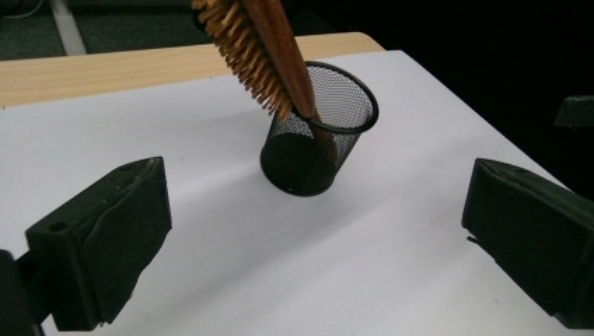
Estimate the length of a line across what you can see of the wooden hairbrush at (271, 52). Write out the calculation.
Physical size ≈ 4.1 cm
Edges: (232, 72), (295, 41)
Size in pixels = √((295 − 232)² + (72 − 41)²) = 70 px
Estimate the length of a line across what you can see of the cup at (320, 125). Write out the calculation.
Physical size ≈ 12.7 cm
Edges: (283, 189), (351, 74)
Size in pixels = √((351 − 283)² + (189 − 74)²) = 134 px
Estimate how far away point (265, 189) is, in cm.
29.9
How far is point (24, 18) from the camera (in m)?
1.261
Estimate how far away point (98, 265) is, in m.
0.060
